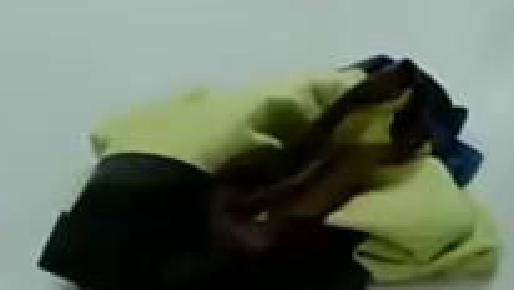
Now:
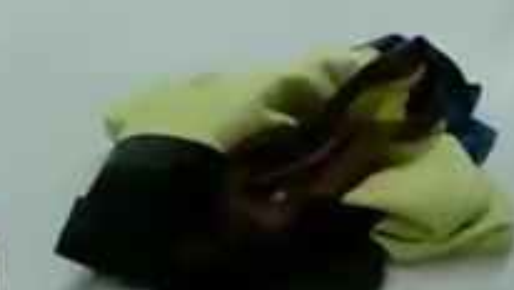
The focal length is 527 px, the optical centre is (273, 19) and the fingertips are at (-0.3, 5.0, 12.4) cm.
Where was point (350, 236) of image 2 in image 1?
[335, 256]
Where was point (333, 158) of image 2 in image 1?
[316, 180]
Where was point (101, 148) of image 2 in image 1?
[85, 164]
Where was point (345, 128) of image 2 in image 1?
[329, 150]
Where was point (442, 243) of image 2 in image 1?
[425, 266]
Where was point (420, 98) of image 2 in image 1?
[405, 121]
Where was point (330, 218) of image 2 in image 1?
[313, 240]
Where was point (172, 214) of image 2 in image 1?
[157, 232]
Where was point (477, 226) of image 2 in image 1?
[461, 249]
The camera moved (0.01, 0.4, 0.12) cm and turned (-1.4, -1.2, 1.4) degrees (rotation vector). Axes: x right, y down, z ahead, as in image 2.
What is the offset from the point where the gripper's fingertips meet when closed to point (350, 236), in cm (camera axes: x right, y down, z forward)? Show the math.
Same point in image 1: (335, 256)
Lens distortion: too large to triangulate
Estimated depth ~ 24.7 cm
Right of the camera ~ 3.8 cm
Down from the camera ~ 10.9 cm
From the fingertips = (right, down, depth) - fingertips = (3.8, 10.9, 24.7) - (-0.3, 5.0, 12.4) = (4.1, 5.9, 12.3) cm
Between the fingers? no
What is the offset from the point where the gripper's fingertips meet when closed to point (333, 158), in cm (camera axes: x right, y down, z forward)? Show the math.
Same point in image 1: (316, 180)
Lens distortion: small
Without the rotation = (316, 180) rotated by (1.4, 1.2, -1.4) degrees = (331, 165)
Disparity in y = 165 - 158 = 7 px, too small to triangulate
Estimated depth ~ 27.1 cm
Right of the camera ~ 3.1 cm
Down from the camera ~ 7.4 cm
From the fingertips = (right, down, depth) - fingertips = (3.1, 7.4, 27.1) - (-0.3, 5.0, 12.4) = (3.4, 2.4, 14.7) cm
Between the fingers? no
